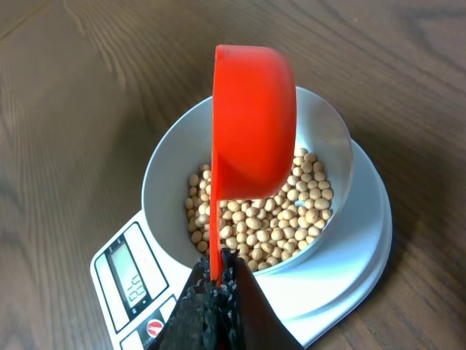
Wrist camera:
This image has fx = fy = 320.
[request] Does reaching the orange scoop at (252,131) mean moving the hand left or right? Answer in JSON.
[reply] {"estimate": "right"}
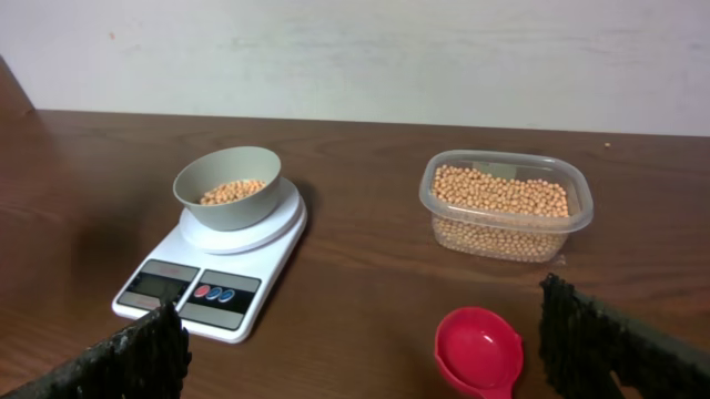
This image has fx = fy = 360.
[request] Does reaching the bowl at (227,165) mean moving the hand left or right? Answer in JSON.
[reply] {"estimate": "left"}
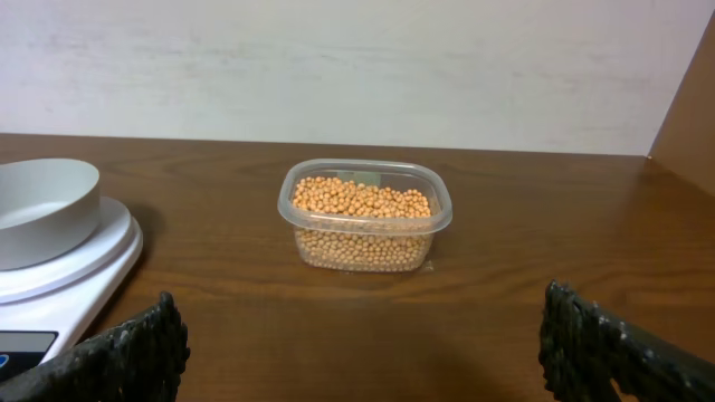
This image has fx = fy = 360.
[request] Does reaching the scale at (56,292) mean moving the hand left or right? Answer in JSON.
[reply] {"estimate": "left"}
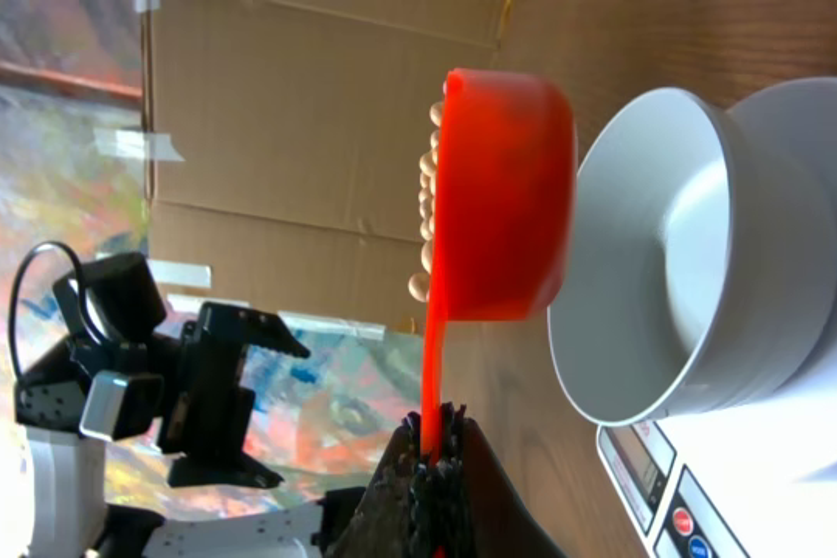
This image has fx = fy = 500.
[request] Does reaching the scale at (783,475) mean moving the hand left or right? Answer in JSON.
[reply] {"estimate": "right"}
